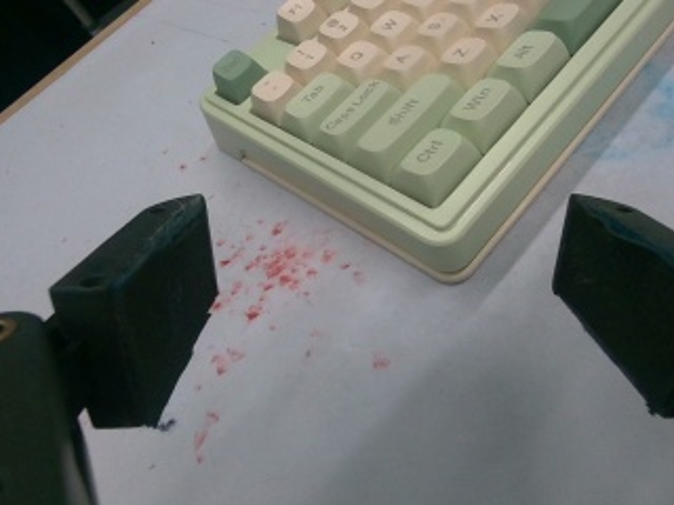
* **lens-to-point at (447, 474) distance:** 11.0 centimetres
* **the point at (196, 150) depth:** 23.7 centimetres
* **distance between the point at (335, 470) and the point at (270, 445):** 2.2 centimetres
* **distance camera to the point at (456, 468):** 11.0 centimetres
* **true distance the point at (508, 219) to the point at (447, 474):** 7.4 centimetres
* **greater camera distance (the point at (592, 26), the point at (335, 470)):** the point at (592, 26)
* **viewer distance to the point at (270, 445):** 13.2 centimetres
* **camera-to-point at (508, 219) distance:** 13.6 centimetres
